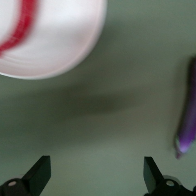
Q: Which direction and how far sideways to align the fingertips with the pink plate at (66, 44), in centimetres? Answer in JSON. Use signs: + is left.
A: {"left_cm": 4.9}
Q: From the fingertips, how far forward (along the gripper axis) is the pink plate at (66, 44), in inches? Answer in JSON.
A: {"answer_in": 2.8}
